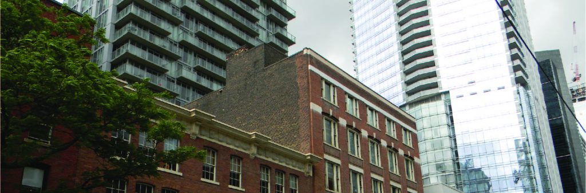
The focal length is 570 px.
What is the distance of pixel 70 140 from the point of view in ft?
79.3

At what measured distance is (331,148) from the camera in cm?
4094

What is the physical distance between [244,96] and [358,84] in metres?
9.78

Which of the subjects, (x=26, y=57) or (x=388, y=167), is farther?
(x=388, y=167)

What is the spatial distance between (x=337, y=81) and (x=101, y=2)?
46.5 m

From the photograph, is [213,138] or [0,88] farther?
[213,138]

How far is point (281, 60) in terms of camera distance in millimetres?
43469

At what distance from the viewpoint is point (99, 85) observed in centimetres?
1759

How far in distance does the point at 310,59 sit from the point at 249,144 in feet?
34.7

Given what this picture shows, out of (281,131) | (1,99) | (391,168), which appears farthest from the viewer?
(391,168)

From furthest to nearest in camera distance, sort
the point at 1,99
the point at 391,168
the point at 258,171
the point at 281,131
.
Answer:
the point at 391,168 > the point at 281,131 > the point at 258,171 > the point at 1,99

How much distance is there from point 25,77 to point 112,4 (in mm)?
61901

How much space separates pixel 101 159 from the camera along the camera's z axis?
84.4 ft

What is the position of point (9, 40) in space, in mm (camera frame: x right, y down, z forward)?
(-9038, -1778, 18125)

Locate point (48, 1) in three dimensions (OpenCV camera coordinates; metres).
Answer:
(-11.18, -4.34, 26.05)

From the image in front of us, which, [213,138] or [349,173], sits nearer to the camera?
[213,138]

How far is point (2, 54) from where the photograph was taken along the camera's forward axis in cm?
1697

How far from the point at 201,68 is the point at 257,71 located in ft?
117

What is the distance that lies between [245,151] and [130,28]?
43860mm

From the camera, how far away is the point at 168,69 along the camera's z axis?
7431cm

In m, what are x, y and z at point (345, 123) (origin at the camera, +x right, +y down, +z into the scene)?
(4.01, 2.08, 43.50)

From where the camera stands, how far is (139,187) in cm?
2669

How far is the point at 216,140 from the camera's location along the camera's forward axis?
103ft
